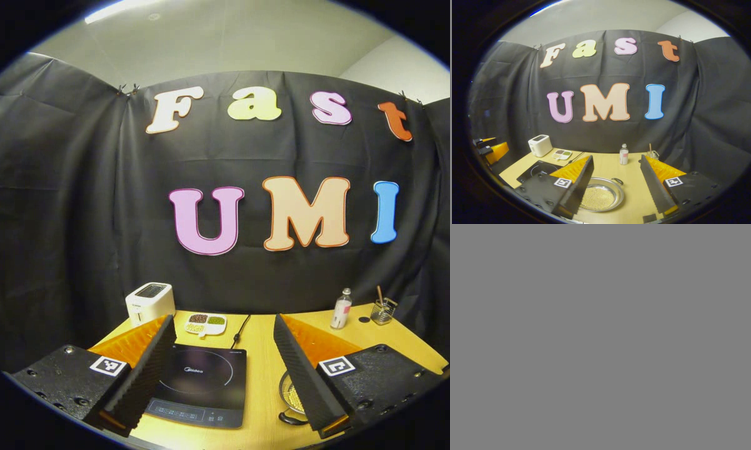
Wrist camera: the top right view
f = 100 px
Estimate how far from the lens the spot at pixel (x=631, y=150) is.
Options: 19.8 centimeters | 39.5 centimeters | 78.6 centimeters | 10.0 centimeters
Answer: 78.6 centimeters
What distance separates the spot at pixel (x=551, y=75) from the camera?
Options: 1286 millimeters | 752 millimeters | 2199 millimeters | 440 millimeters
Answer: 752 millimeters
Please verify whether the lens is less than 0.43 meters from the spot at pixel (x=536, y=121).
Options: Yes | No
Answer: No
